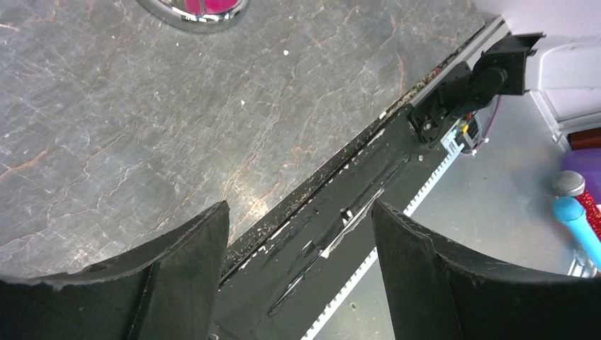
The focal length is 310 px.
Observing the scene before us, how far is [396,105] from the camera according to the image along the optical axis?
490 mm

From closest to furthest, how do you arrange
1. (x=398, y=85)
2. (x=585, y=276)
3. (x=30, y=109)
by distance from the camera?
(x=30, y=109) → (x=398, y=85) → (x=585, y=276)

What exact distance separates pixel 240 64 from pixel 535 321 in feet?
1.261

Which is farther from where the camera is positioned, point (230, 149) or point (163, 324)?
point (230, 149)

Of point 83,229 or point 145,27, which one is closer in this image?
point 83,229

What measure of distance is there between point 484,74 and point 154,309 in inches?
18.93

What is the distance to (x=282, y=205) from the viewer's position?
1.243ft

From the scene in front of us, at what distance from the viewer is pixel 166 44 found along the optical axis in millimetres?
343

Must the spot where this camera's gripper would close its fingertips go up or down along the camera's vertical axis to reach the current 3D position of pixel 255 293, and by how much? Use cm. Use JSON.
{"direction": "down", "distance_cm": 12.0}

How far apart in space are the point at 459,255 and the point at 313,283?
31.8 centimetres

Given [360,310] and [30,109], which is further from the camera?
[360,310]

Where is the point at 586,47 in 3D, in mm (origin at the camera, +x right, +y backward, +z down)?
(323, -351, -142)

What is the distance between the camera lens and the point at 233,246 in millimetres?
346

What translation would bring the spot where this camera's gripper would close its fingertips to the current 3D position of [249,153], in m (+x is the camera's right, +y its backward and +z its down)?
(-0.066, -0.219, -0.040)

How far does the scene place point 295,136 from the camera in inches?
15.74

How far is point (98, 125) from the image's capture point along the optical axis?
11.95 inches

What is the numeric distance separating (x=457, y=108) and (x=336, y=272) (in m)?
0.324

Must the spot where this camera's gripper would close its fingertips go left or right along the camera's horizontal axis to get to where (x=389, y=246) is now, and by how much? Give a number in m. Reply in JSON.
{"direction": "right", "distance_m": 0.035}

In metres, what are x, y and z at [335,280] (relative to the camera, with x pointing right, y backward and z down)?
(0.038, -0.393, 0.140)

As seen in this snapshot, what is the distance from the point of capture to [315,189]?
0.403 m

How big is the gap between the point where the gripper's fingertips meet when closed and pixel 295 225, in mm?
238

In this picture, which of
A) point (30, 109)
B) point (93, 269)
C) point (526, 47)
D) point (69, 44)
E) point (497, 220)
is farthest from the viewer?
point (497, 220)

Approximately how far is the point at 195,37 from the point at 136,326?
1.187 ft

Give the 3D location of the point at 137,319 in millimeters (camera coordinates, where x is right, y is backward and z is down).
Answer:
(-37, -67, 33)

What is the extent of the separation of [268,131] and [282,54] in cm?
10.9

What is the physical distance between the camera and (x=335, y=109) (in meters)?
0.435

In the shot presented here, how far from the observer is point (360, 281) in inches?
16.09
